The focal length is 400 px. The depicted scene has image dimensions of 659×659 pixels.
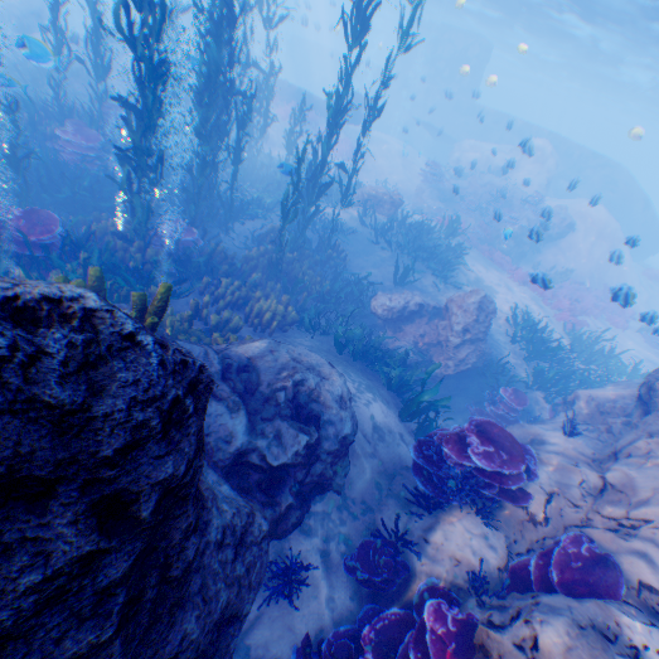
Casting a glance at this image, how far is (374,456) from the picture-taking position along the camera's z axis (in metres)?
6.64

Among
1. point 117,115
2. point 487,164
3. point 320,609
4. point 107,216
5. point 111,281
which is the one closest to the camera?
point 320,609

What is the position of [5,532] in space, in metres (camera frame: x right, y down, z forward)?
(-1.29, 0.82, 1.61)

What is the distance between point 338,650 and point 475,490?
263 cm

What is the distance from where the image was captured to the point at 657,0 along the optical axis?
773 inches

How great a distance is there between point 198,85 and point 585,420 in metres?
12.0

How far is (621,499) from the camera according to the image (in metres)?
5.52

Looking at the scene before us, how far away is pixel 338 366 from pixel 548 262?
64.6 feet

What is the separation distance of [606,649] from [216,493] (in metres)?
4.04

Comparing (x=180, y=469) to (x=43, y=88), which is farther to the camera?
(x=43, y=88)

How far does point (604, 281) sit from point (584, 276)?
149cm

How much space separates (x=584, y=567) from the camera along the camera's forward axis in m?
4.53

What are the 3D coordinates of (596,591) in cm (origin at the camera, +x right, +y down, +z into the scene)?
(307, 301, 428)

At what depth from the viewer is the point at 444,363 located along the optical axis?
1157 centimetres

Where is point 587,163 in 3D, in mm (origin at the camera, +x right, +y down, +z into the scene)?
(20878, -13271, 32642)

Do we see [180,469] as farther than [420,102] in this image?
No

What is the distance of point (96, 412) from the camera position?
1.83 m

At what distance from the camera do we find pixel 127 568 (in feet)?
6.45

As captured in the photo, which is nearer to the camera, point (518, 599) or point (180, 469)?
point (180, 469)

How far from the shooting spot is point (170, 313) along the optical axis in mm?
7827

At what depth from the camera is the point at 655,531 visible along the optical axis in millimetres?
4940

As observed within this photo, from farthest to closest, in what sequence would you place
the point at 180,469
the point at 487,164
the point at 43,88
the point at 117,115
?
the point at 487,164
the point at 43,88
the point at 117,115
the point at 180,469

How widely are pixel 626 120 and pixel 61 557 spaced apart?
82.9 meters
